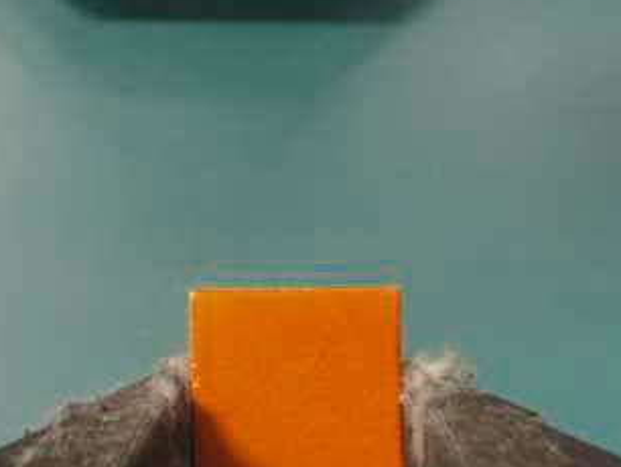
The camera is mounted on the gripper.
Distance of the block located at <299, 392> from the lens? 145 mm from the camera.
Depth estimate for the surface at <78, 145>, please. Maybe 335 mm.
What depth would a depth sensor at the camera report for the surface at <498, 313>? It's 319 mm away.
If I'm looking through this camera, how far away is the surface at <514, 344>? The depth is 315 mm.
